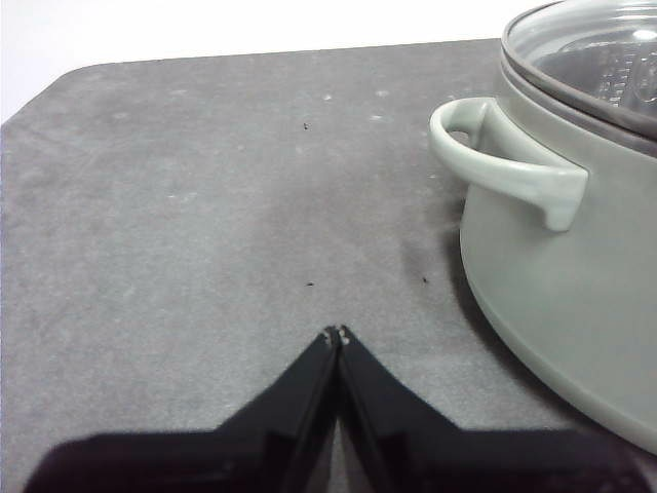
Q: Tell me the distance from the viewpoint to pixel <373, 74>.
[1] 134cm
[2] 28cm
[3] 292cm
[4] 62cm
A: [4] 62cm
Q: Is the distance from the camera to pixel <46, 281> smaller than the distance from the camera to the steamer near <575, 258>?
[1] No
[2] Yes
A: [1] No
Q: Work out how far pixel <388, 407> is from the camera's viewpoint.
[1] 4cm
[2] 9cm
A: [2] 9cm
